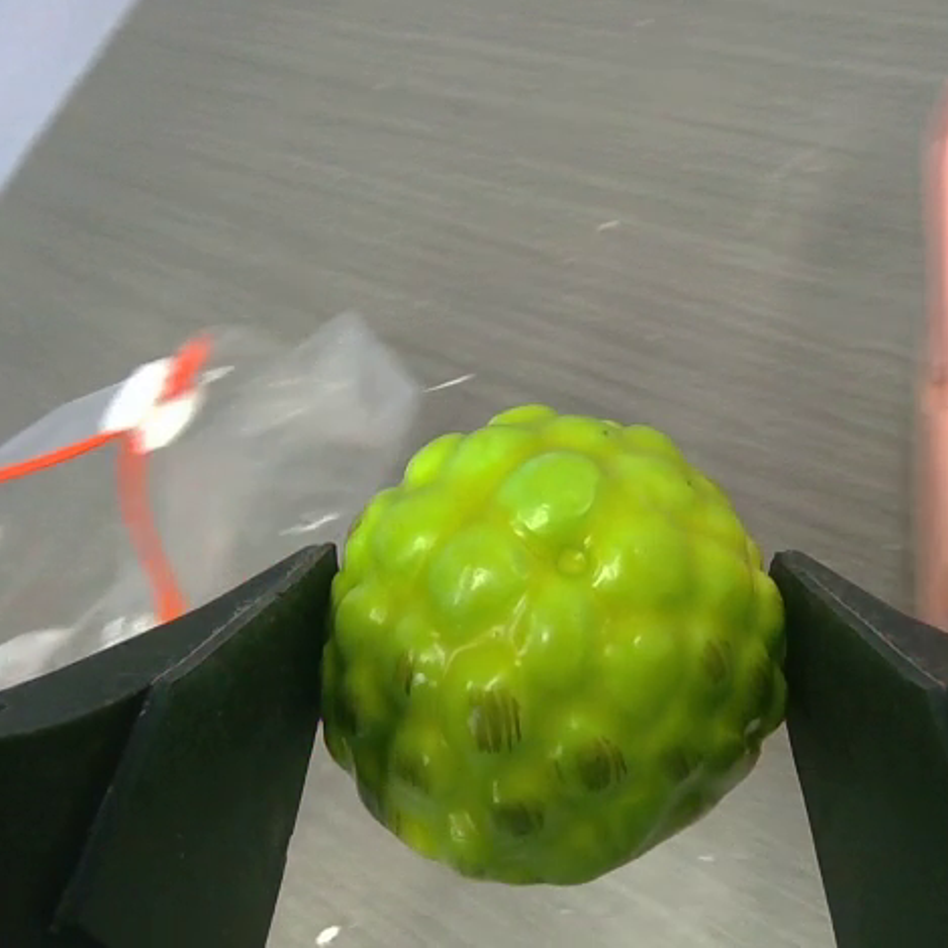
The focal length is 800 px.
narrower than 15 cm, the bumpy lime-green ball?
(A) No
(B) Yes
Answer:
B
Estimate the camera's range to the bumpy lime-green ball.
(A) 9.9 cm
(B) 5.3 cm
(C) 34.8 cm
(D) 18.5 cm
Answer:
A
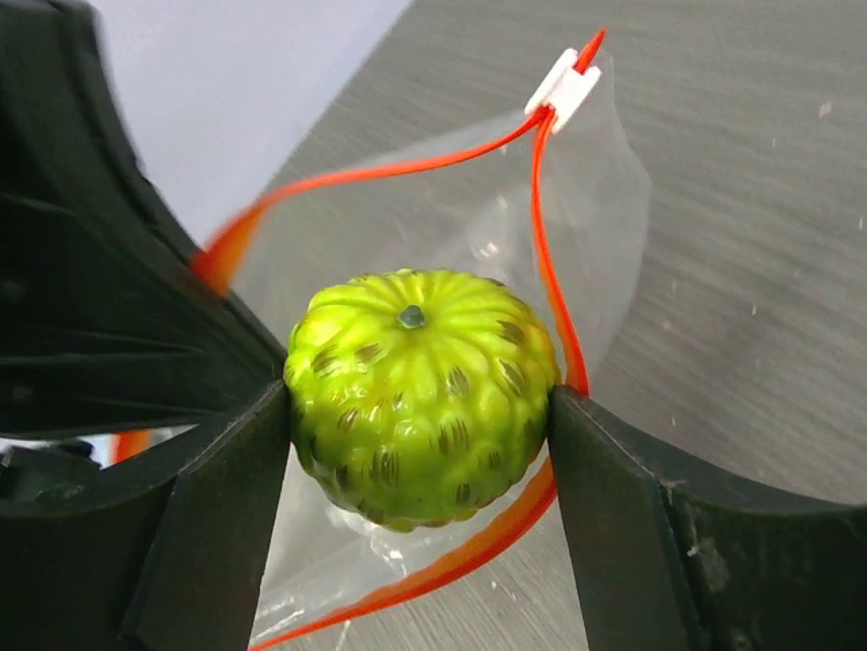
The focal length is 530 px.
Estimate the camera's range to the bumpy lime-green ball.
(A) 18.9 cm
(B) 28.6 cm
(C) 12.5 cm
Answer:
C
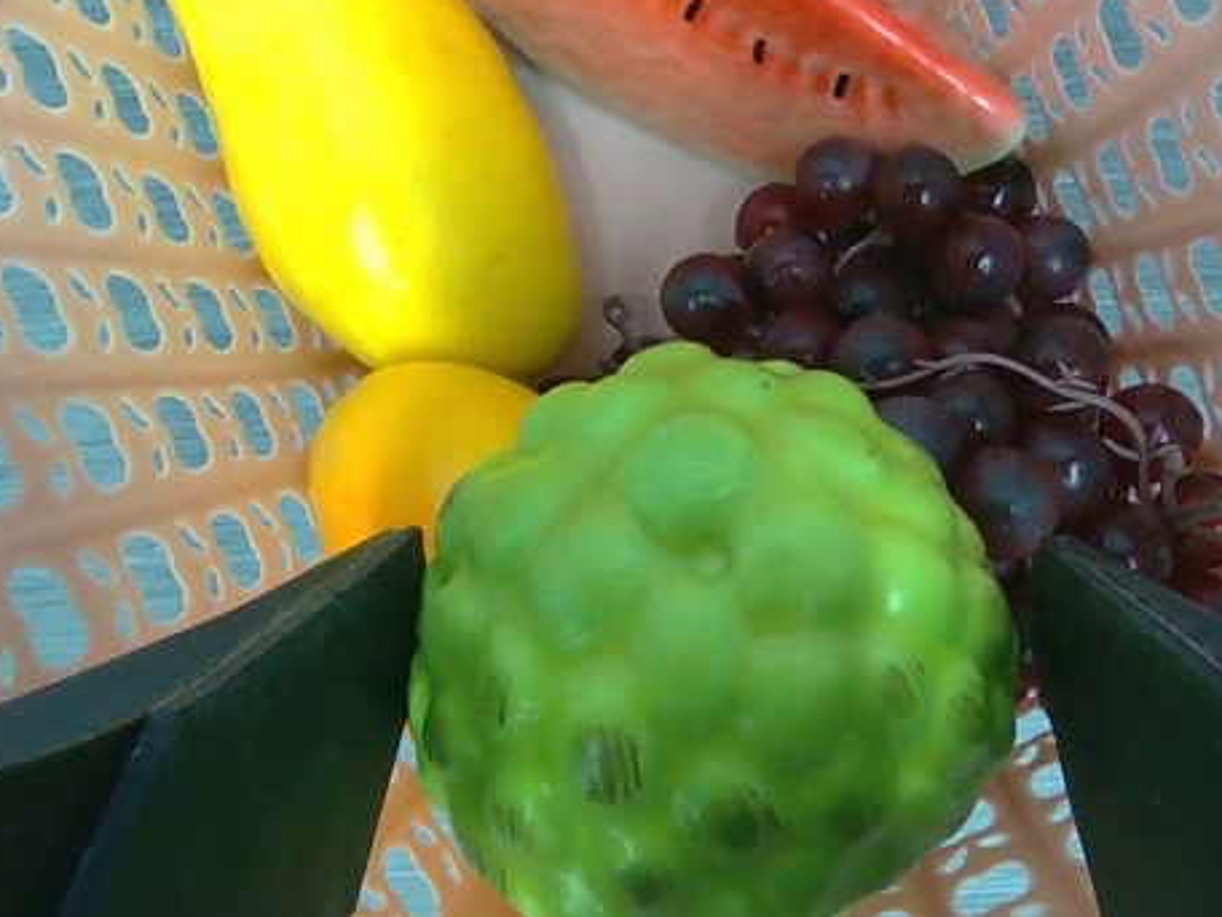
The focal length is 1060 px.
Estimate the camera's range to the bumpy lime-green ball.
(A) 10.5 cm
(B) 20.3 cm
Answer:
A
